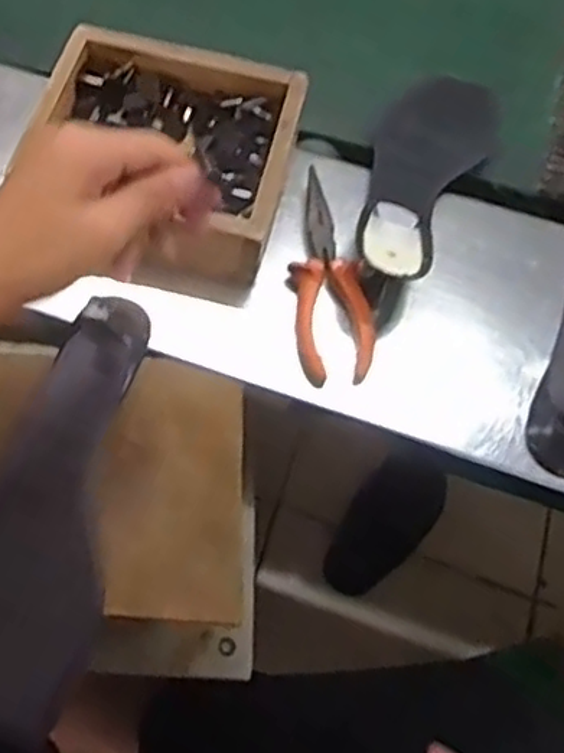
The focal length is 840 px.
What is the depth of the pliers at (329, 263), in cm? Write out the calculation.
Edges: (310, 166), (358, 384)
True size across the line of sight ~ 15.6 cm
Size in pixels = sqrt((358 - 310)**2 + (384 - 166)**2) = 223 px
Depth = focal length * true size / size in pixels = 840 * 15.6 / 223 = 58.8 cm
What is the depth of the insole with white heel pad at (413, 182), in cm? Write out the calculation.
Edges: (466, 81), (366, 269)
True size across the line of sight ~ 15.6 cm
Size in pixels = sqrt((466 - 366)**2 + (269 - 81)**2) = 213 px
Depth = focal length * true size / size in pixels = 840 * 15.6 / 213 = 61.5 cm
